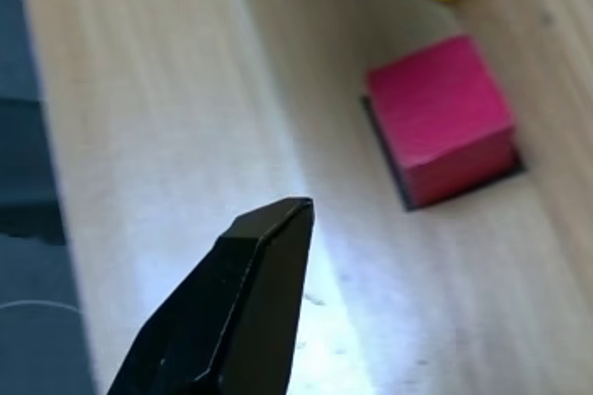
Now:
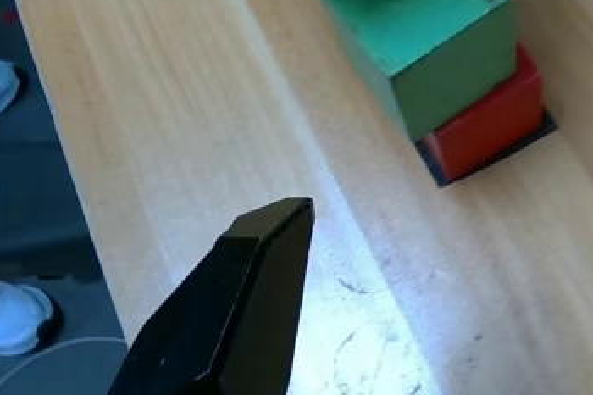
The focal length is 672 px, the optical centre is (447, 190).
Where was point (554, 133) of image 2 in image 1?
[522, 176]
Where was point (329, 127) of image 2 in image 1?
[309, 139]
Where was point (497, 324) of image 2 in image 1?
[441, 352]
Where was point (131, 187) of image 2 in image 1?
[109, 169]
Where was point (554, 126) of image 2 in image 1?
[523, 169]
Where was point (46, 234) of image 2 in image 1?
[21, 194]
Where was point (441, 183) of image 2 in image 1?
[407, 209]
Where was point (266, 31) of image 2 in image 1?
[261, 34]
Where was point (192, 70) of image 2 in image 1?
[184, 62]
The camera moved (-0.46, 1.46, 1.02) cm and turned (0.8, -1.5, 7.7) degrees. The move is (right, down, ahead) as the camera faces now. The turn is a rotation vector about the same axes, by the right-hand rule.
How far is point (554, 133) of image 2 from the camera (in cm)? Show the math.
In image 1: (522, 176)
Lens distortion: small
With the camera's turn undone = (522, 176) rotated by (-0.8, 1.5, -7.7) degrees = (538, 174)
Shift in y = 174 - 133 = 41 px
Pixels from centre = 174 - 190 = -16 px
Depth = (focal length × move down - pixels from centre × move ahead) / shift = (672 × 1.46 - (-16) × 1.02) / 41 = (981.12 - (-16.32)) / 41 = 997.44 / 41 = 24.3 cm
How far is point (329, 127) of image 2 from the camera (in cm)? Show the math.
In image 1: (309, 139)
Lens distortion: small
With the camera's turn undone = (309, 139) rotated by (-0.8, 1.5, -7.7) degrees = (322, 166)
Shift in y = 166 - 127 = 39 px
Pixels from centre = 166 - 190 = -24 px
Depth = (focal length × move down - pixels from centre × move ahead) / shift = (672 × 1.46 - (-24) × 1.02) / 39 = (981.12 - (-24.48)) / 39 = 1005.6 / 39 = 25.8 cm
